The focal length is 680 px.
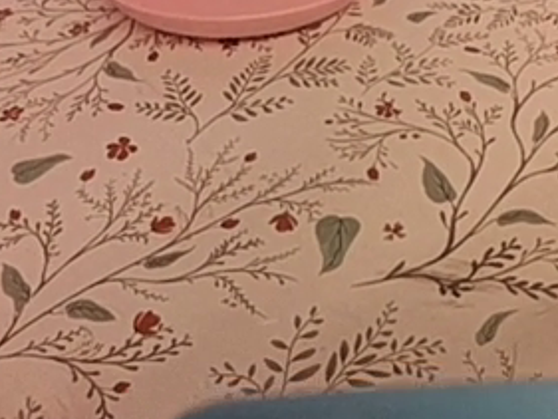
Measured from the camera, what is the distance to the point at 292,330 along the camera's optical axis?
10.49 inches

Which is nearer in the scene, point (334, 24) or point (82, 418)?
point (82, 418)

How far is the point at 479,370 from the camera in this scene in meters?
0.248

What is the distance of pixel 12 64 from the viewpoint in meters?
0.407

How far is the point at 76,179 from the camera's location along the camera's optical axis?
33.2cm

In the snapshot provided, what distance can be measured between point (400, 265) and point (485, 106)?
12.5cm

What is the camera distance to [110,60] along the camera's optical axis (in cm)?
40.3

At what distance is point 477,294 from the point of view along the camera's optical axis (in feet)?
0.895

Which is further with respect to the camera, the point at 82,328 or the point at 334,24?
the point at 334,24

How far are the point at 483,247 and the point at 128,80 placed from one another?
22.4 centimetres

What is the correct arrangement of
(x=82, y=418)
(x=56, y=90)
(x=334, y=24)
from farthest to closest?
(x=334, y=24), (x=56, y=90), (x=82, y=418)

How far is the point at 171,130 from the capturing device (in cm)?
35.5

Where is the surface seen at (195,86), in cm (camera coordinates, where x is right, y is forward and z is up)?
(-4.8, 37.9, 6.9)

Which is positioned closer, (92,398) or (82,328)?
(92,398)

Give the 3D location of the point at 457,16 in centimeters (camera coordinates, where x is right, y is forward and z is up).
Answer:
(11.6, 42.6, 12.9)

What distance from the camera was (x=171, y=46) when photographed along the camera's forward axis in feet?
1.347

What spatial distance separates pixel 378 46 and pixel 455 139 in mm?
94

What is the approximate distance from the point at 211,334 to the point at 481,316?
0.359 feet

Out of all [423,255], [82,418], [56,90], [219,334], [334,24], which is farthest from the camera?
[334,24]

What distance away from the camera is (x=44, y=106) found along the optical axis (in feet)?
1.227

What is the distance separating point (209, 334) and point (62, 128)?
161 mm

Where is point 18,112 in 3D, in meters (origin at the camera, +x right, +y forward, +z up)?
(-0.152, 0.373, 0.054)

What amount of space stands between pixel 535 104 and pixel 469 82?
41mm
